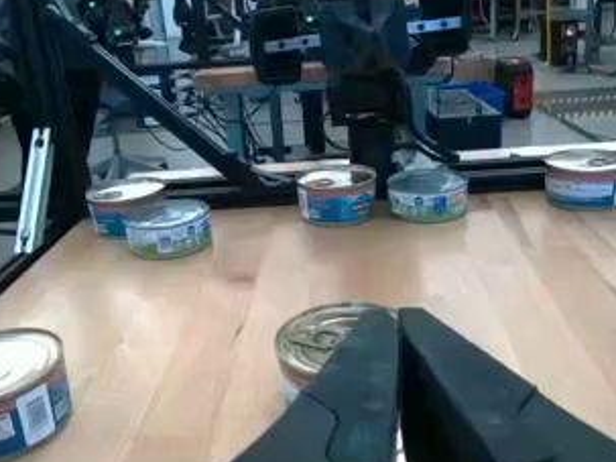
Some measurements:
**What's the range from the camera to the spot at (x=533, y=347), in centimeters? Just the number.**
44.5

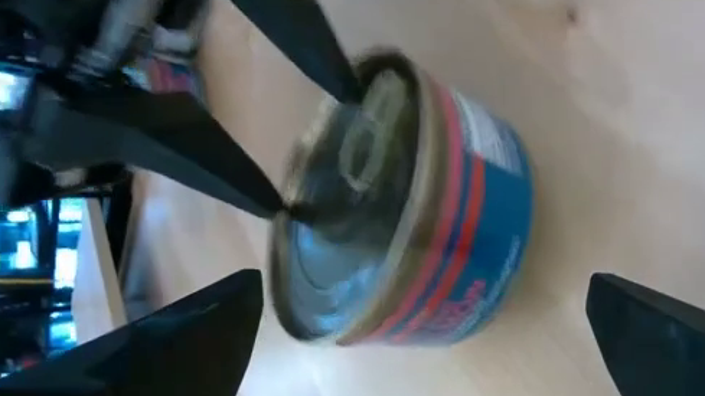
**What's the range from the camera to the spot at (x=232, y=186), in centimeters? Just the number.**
15.1

